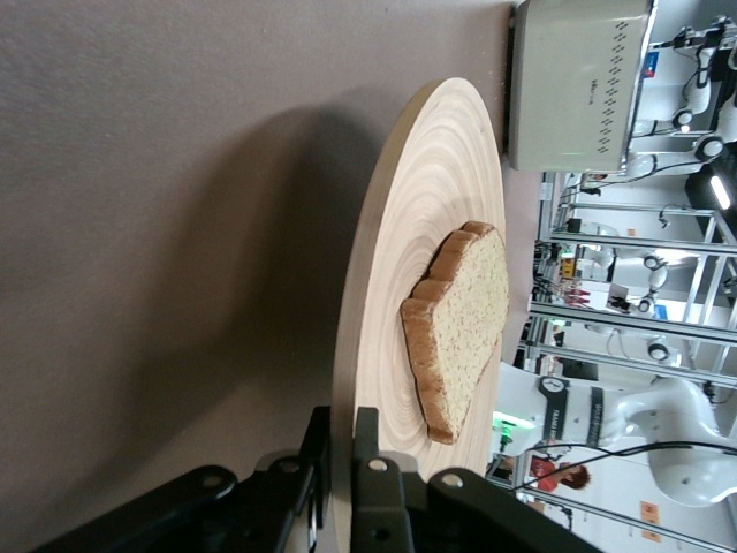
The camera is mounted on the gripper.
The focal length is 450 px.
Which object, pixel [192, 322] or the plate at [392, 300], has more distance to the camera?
It's the plate at [392, 300].
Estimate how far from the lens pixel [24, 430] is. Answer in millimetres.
Roughly 117 millimetres from the viewpoint.
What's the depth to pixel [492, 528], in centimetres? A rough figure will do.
I'd estimate 9 centimetres.
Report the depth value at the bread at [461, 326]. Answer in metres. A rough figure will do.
Roughly 0.29 metres.
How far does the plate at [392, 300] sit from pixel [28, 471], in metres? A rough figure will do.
Somewhere around 0.16 metres.
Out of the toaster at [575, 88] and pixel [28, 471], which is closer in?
Pixel [28, 471] is nearer the lens.
